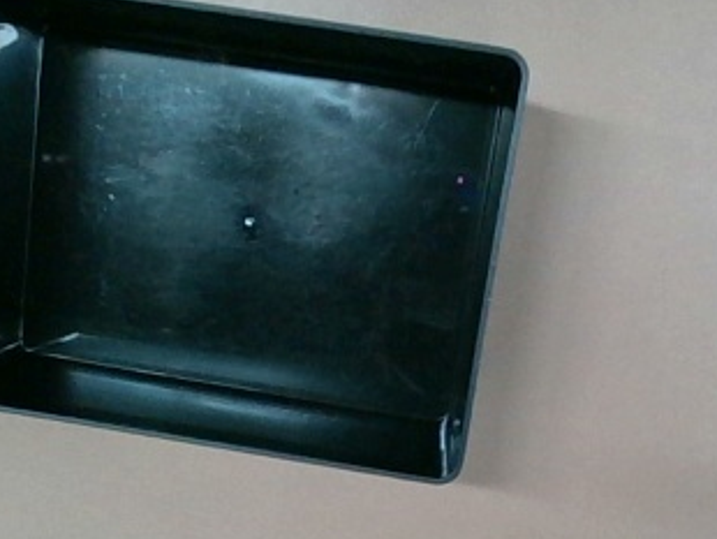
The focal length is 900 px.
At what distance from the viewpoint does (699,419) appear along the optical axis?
0.575 meters

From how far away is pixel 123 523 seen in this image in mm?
633

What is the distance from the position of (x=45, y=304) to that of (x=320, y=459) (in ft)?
0.772

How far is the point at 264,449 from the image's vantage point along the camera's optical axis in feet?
1.685

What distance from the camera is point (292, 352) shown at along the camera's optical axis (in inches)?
23.79

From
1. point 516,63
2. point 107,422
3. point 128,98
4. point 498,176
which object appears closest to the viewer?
point 516,63

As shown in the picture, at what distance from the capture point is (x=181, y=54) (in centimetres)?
59.8

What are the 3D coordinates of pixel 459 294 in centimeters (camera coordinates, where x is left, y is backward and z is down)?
(-6.7, -58.6, 1.7)

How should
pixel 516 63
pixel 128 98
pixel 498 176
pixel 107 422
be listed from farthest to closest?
pixel 128 98 > pixel 498 176 > pixel 107 422 > pixel 516 63

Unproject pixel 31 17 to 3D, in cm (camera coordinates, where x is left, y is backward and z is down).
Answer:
(19.6, -56.8, -15.0)

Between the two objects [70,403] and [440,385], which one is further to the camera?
[440,385]

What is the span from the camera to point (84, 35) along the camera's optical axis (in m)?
0.601

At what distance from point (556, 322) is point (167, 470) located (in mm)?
287

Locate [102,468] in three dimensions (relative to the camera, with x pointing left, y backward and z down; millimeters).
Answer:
(179, -632, 141)

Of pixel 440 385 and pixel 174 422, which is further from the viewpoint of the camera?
pixel 440 385

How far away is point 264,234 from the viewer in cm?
60.2

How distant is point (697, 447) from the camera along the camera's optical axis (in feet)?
1.892

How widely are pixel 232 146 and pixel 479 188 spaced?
163 mm

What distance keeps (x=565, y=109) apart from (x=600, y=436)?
215mm

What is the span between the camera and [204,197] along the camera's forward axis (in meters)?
0.605

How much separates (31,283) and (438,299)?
27.6 centimetres

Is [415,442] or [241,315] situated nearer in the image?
[415,442]

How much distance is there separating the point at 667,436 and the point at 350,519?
224mm
